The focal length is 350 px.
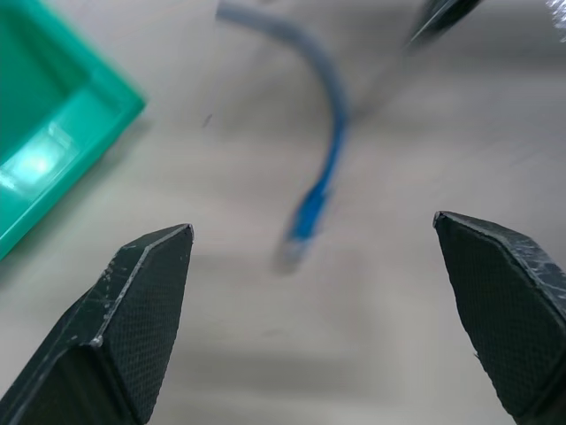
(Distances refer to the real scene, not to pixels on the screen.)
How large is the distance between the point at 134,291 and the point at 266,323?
0.075m

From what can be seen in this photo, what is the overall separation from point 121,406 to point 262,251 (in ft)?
0.324

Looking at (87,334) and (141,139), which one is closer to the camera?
(87,334)

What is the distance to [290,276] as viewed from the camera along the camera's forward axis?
5.84 inches

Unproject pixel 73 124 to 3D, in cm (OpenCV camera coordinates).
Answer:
(-10.4, -4.5, 17.2)

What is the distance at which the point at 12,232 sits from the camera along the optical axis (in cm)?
15.4

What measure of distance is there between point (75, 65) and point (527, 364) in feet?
0.710

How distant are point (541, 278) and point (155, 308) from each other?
0.245 feet

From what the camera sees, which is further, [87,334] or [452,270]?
[452,270]

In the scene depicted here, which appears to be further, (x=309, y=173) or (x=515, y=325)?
(x=309, y=173)

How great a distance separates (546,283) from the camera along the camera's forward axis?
0.201ft

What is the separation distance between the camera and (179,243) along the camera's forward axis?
0.089 m

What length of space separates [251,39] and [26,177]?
0.517ft

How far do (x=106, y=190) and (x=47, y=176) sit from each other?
0.030 meters

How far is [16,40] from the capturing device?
18.7cm

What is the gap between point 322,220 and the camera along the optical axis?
16.3 cm

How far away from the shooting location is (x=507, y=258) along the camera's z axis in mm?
69

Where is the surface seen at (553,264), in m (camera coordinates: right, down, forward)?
(0.051, 0.010, 0.065)

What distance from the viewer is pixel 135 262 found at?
6.9 cm

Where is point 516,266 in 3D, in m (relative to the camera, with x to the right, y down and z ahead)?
(0.045, 0.010, 0.066)

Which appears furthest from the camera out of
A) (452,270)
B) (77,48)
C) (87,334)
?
(77,48)

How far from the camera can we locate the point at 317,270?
14.8cm

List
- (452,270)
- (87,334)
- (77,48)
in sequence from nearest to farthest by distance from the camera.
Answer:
1. (87,334)
2. (452,270)
3. (77,48)
